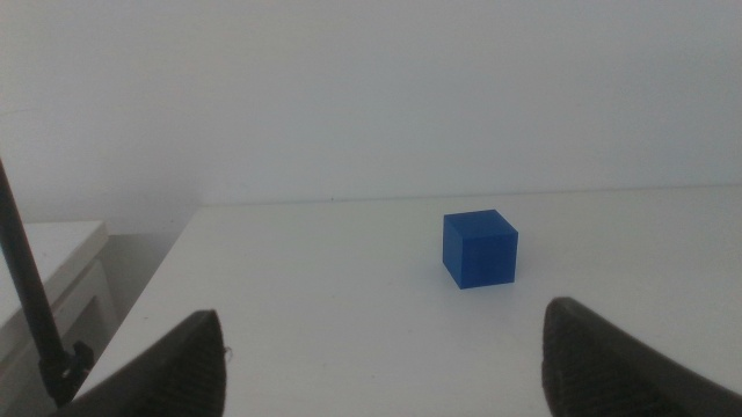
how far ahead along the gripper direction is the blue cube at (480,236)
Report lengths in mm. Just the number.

306

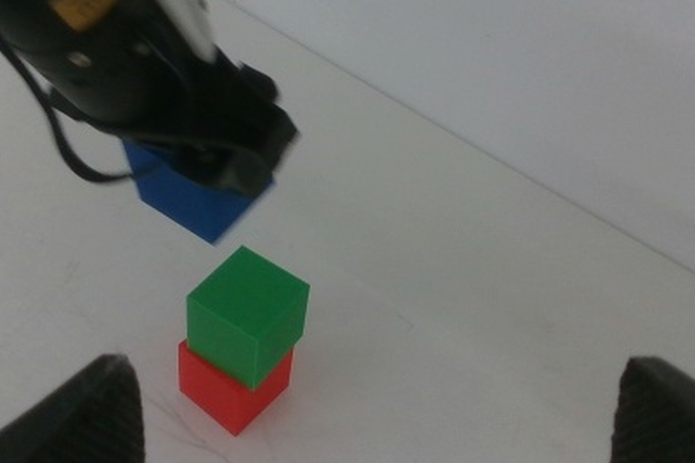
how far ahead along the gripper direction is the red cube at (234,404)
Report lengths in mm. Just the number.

298

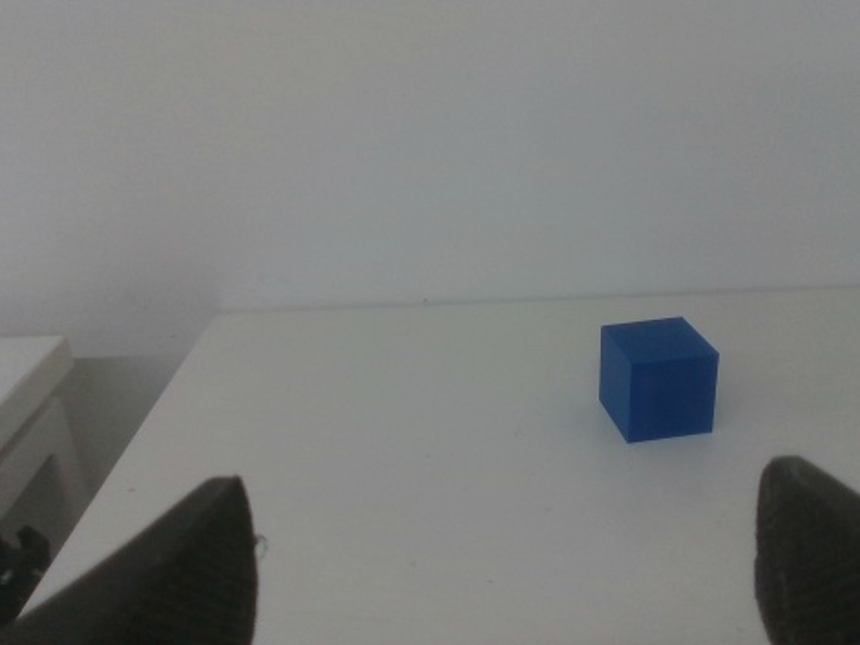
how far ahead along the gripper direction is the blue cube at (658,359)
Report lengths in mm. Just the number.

308

